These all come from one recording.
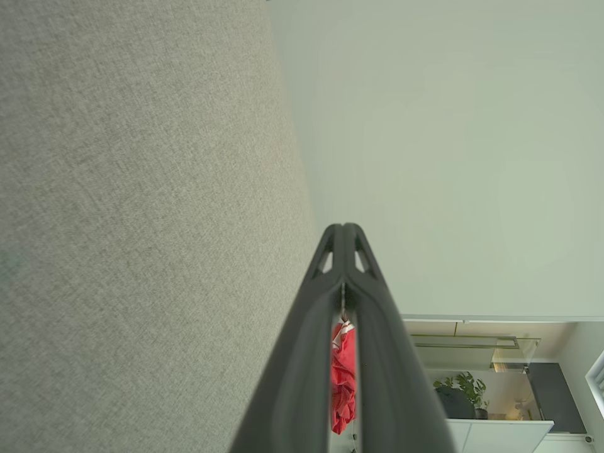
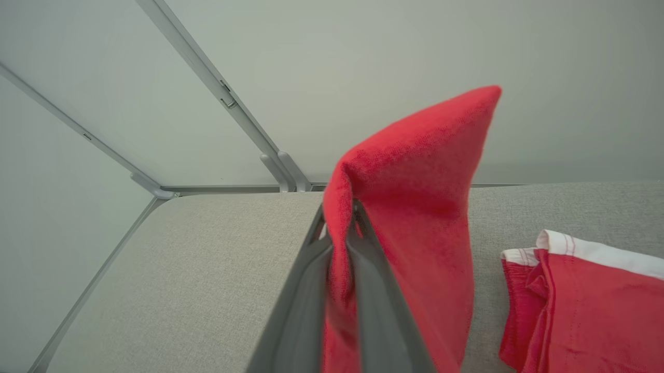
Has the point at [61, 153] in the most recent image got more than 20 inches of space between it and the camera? Yep
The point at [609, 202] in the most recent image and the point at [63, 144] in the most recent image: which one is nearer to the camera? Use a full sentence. Looking at the point at [609, 202] in the most recent image and the point at [63, 144] in the most recent image, what sits nearer the lens is the point at [609, 202] in the most recent image.
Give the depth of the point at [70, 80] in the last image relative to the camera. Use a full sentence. The distance from the camera to the point at [70, 80] in the last image comes out to 28.6 inches.
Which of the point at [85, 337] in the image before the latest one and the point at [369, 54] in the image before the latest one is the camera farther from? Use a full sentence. Of the point at [85, 337] in the image before the latest one and the point at [369, 54] in the image before the latest one, the more remote from the camera is the point at [369, 54] in the image before the latest one.
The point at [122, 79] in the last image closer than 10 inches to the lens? Nope
